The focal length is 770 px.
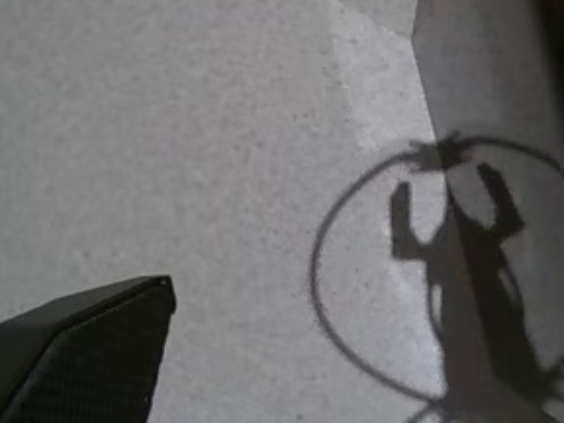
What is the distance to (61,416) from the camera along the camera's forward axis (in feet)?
0.279

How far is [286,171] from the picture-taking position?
62.5 cm

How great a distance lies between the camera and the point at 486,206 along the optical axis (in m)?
0.468

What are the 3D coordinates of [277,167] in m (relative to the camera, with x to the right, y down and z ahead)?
(-0.002, -0.035, 0.627)

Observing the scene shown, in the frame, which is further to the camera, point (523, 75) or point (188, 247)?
point (188, 247)

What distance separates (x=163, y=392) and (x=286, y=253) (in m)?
0.156

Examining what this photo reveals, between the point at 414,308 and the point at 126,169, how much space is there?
0.863 feet

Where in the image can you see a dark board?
(523, 143)

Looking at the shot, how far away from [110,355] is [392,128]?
52.3 centimetres

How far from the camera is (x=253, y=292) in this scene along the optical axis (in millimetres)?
632

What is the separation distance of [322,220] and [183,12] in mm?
205

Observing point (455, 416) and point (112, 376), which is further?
point (455, 416)

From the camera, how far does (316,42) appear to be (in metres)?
0.618

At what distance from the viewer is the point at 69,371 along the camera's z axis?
0.087 metres

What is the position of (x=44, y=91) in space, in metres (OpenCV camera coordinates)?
(-0.196, -0.101, 0.685)

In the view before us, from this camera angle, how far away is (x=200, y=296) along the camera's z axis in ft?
2.112

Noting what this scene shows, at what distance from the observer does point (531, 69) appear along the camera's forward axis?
0.271 meters
